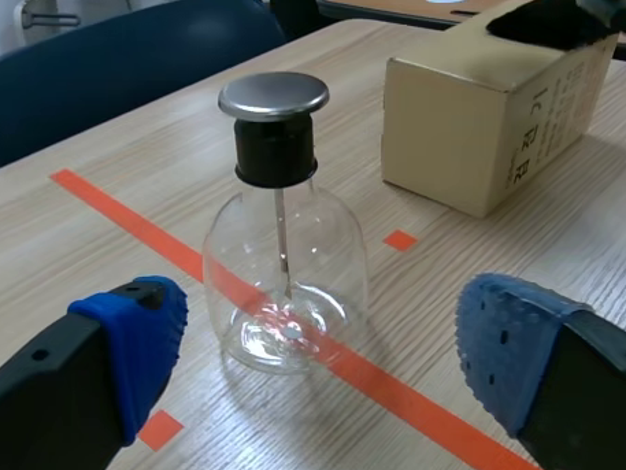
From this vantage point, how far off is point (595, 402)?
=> Roughly 3.5in.
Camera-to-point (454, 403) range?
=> Roughly 11.2in.
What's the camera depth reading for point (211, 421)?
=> Roughly 11.2in.
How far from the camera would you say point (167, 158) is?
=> Roughly 20.7in.
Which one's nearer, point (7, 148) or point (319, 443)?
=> Point (319, 443).
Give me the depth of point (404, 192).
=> Roughly 17.8in.
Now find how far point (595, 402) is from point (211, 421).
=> Roughly 9.1in.
